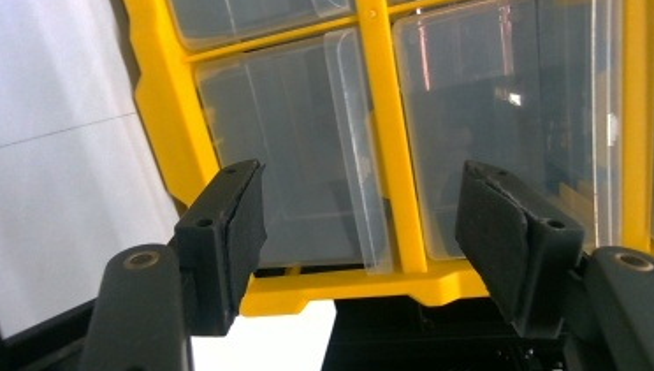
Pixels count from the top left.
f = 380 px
Depth-wise, of the spot at (269, 160) and the spot at (498, 90), the nearer is the spot at (498, 90).
Depth-wise, of the spot at (501, 225) and the spot at (187, 65), the nearer is the spot at (501, 225).
Depth-wise, of the spot at (512, 30) and the spot at (206, 292), the nearer is the spot at (206, 292).
The camera is separated from the spot at (445, 132) by 16.7 cm.
